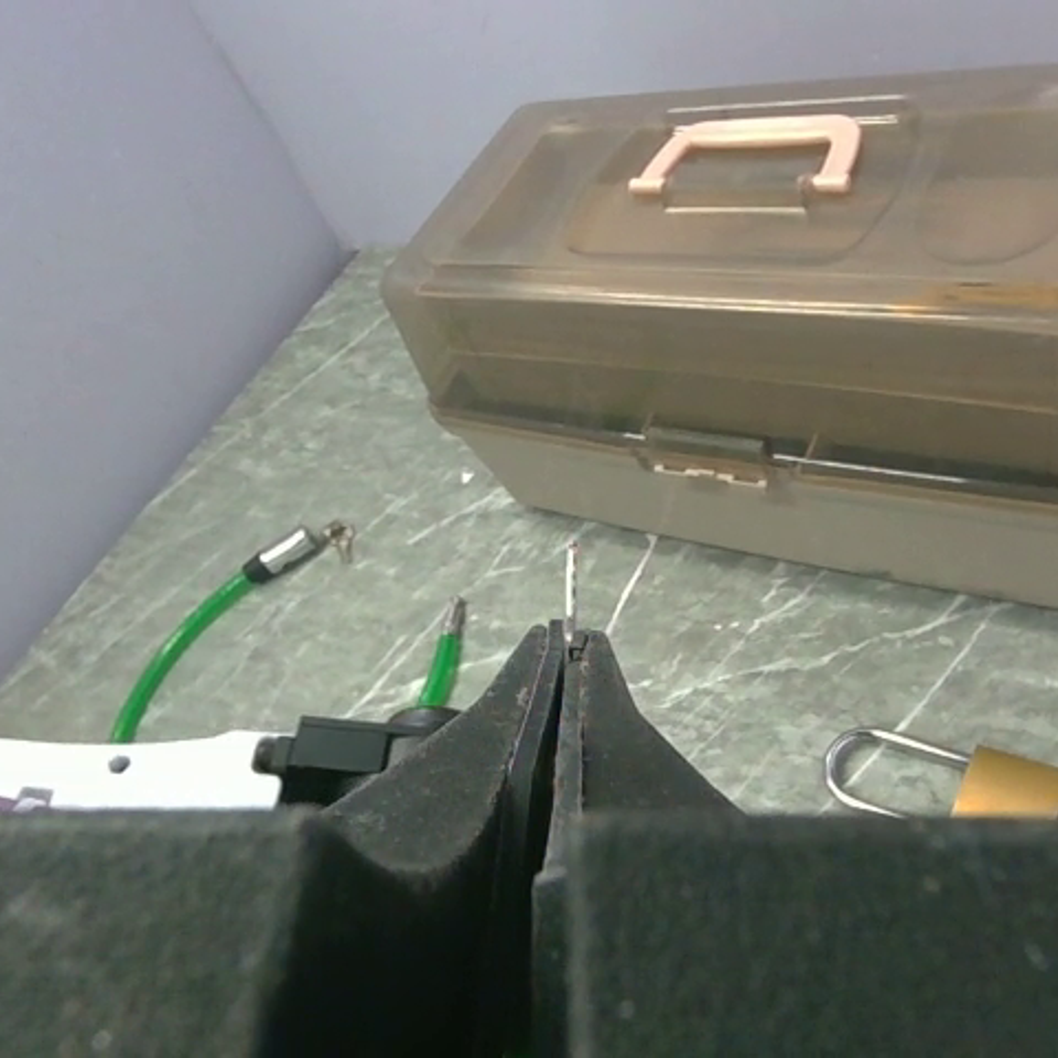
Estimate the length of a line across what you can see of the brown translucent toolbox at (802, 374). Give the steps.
Physical size ≈ 26.5 cm
Edges: (793, 87), (808, 560)
Size in the image = sqrt((808 - 793)^2 + (560 - 87)^2) = 473 px
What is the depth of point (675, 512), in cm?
59.9
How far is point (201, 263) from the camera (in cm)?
92.3
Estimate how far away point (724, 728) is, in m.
0.544
